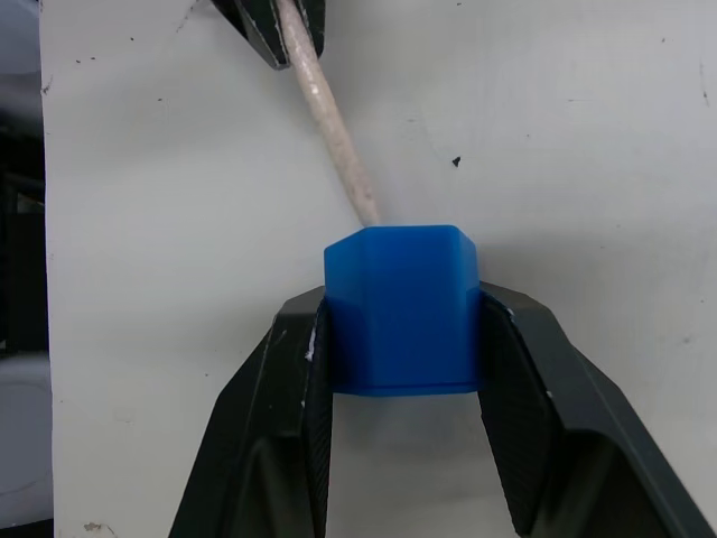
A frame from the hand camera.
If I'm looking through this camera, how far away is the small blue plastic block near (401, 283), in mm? 77mm
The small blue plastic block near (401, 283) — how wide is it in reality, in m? 0.028m
